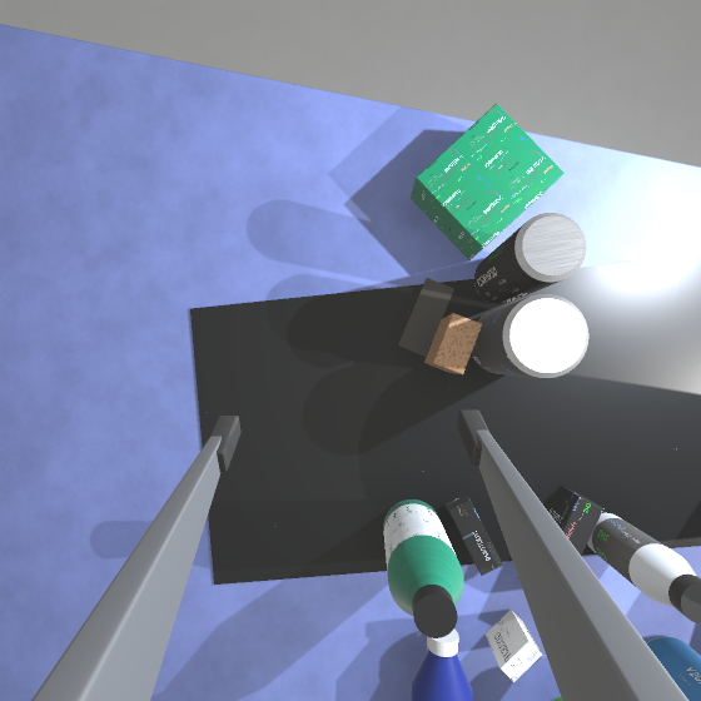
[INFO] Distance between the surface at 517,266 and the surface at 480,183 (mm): 121
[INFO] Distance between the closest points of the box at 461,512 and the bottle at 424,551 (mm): 12
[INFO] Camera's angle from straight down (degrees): 3
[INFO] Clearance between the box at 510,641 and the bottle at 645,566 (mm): 103
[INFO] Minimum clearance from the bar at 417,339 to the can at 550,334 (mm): 33
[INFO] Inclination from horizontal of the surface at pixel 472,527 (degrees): 0
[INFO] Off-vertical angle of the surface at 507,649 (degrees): 0
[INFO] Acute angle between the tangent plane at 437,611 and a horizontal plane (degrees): 0
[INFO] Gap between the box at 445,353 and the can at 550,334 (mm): 4
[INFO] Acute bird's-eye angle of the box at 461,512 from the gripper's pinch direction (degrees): 65
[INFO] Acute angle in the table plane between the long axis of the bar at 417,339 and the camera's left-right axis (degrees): 67
